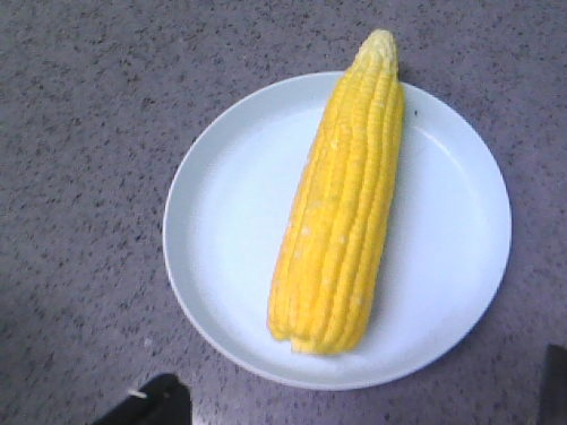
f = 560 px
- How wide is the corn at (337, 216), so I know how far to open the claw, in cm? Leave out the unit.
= 4.7
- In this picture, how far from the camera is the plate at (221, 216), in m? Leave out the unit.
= 0.318
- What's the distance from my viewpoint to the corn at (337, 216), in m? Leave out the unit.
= 0.268
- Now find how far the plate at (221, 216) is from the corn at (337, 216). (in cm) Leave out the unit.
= 8.5
